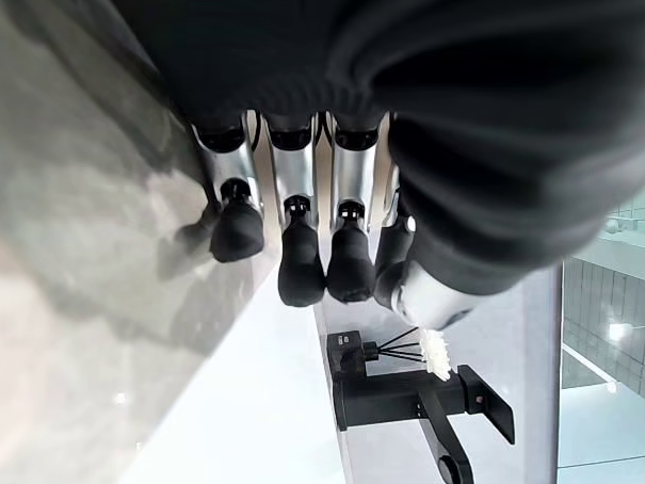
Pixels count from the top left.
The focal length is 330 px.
### Estimate how far from the lens point (304, 86) is.
~7cm

### Please tell me the depth of point (127, 394) as seen from the camera.
~10cm

### How far off is point (41, 62) from point (25, 382)?
~6cm

### From point (304, 86), how far is point (139, 135)?
~4cm

### the depth at point (307, 231)?
~14cm

### Which object, point (41, 62) or point (139, 135), has more distance to the camera?
Point (139, 135)

### Is the distance from the camera to point (354, 279) greater than the distance to point (25, 382)?
Yes

### In three-dimensional space, how far apart are point (307, 231) and point (127, 394)?
~8cm

